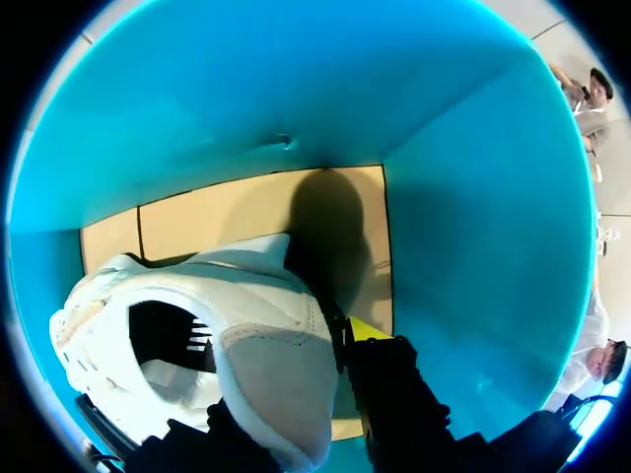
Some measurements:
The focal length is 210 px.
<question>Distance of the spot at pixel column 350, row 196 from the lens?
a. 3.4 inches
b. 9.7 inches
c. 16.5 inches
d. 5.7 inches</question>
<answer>d</answer>
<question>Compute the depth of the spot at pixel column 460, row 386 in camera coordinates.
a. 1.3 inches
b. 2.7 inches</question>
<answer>b</answer>
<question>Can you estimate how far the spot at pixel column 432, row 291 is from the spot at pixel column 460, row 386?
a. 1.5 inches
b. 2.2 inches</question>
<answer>b</answer>
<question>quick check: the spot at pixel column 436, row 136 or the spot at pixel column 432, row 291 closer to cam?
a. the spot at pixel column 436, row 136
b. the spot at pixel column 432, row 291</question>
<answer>a</answer>
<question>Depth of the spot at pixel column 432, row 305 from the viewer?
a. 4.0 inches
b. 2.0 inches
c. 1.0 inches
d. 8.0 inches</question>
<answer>a</answer>
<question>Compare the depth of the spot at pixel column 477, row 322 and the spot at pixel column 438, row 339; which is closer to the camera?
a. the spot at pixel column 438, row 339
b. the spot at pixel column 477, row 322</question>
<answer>b</answer>
